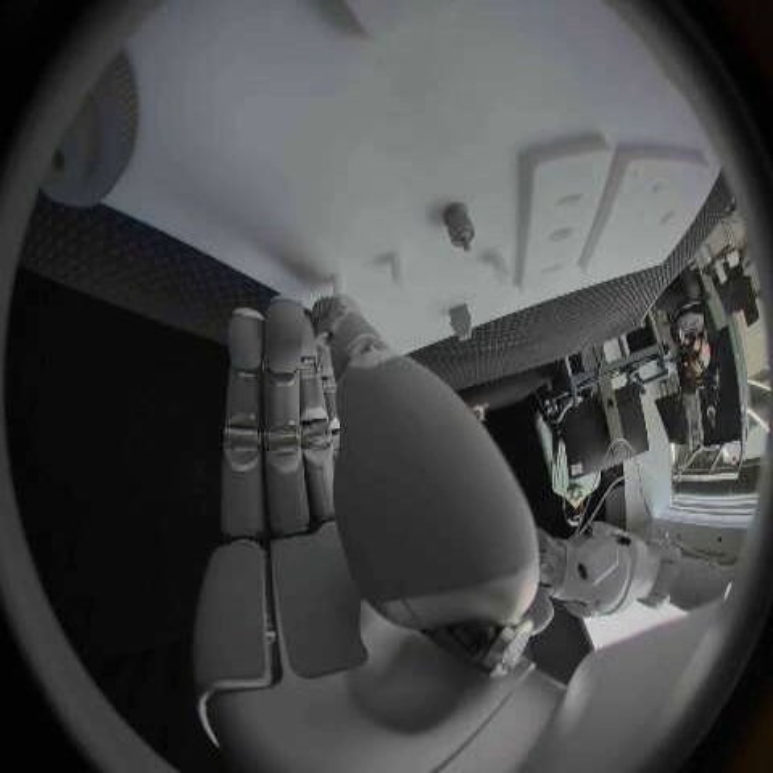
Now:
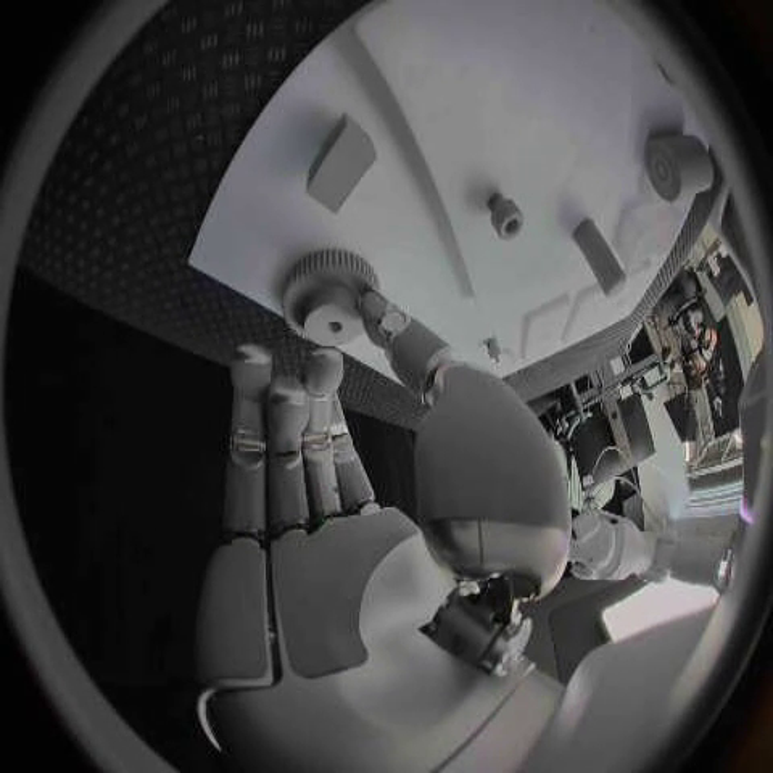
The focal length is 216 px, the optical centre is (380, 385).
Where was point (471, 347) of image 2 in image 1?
[413, 223]
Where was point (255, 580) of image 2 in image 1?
on the gripper
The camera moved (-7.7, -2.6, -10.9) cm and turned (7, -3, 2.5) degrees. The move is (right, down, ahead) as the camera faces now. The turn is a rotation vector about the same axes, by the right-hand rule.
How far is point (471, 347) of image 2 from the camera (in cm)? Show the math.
Match in image 1: (413, 223)
Lens distortion: too large to triangulate
Depth ≈ 22.2 cm
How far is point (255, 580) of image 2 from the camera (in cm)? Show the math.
Match in image 1: it moves with the camera, so can't triangulate
Depth ≈ 5.5 cm
